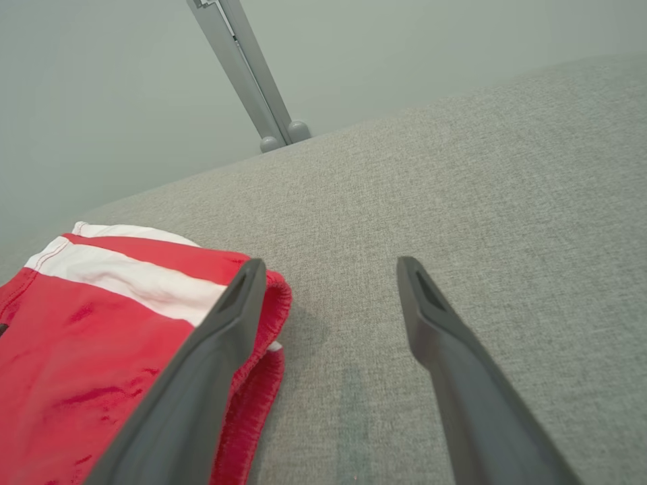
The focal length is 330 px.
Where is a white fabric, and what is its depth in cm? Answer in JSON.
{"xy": [179, 295], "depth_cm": 19.3}
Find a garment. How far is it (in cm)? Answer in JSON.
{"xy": [107, 298], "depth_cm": 21.9}
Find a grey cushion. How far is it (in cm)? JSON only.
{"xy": [557, 184], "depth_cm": 17.7}
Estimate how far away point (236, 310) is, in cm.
8.4
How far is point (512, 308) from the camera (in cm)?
13.9
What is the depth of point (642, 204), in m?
0.153
